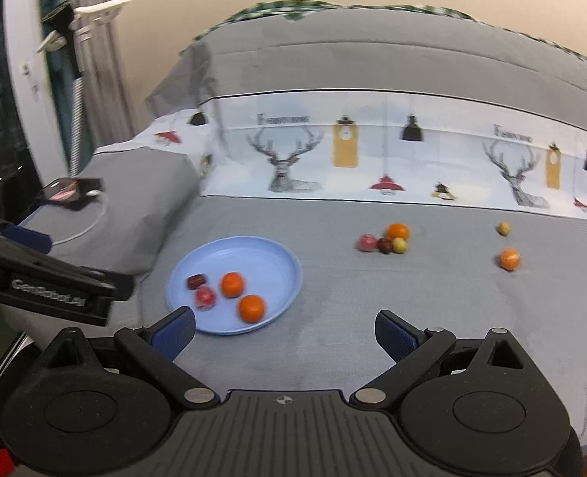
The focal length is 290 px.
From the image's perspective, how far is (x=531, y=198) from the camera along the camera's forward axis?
1.859 ft

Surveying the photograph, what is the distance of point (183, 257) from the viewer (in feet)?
1.65

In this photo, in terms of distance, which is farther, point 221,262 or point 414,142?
point 414,142

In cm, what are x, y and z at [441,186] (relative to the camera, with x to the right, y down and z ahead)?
(35.7, -12.6, 63.2)

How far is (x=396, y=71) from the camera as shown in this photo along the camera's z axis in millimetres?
600

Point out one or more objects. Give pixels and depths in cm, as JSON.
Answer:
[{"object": "small green fruit", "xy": [503, 228], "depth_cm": 47.6}, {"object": "blue plate", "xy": [265, 255], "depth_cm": 48.1}]

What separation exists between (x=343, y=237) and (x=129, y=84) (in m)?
1.08

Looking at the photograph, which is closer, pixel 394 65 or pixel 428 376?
pixel 428 376

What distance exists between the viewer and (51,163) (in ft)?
2.80

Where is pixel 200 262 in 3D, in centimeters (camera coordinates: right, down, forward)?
(-15.6, 4.1, 47.3)

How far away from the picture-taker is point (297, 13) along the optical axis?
0.60 m

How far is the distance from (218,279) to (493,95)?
2.552 feet

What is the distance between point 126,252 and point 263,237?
24.9 centimetres

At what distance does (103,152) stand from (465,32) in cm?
93.5

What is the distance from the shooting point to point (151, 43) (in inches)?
32.61

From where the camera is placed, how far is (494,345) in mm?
71

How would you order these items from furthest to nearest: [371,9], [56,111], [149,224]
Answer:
[56,111] > [371,9] > [149,224]

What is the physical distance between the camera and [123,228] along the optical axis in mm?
401
